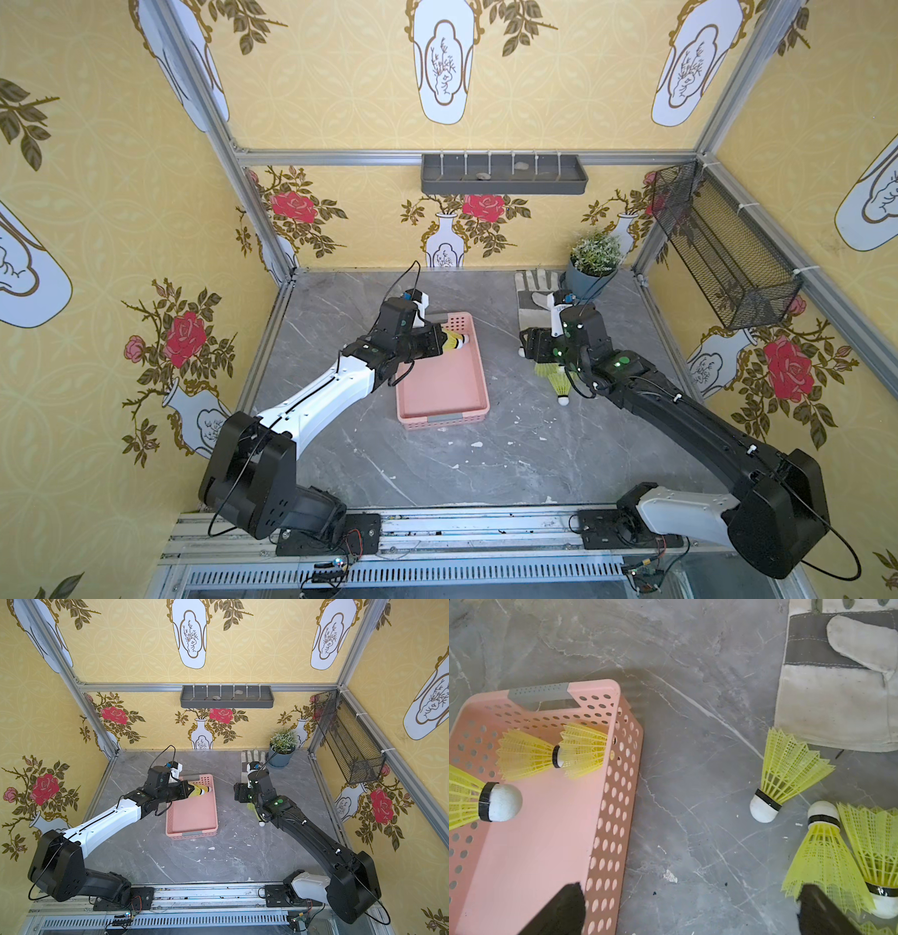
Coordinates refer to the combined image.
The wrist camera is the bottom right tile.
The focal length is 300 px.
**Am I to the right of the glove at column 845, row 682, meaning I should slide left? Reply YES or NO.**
NO.

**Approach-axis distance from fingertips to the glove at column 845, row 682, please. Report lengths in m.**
0.251 m.

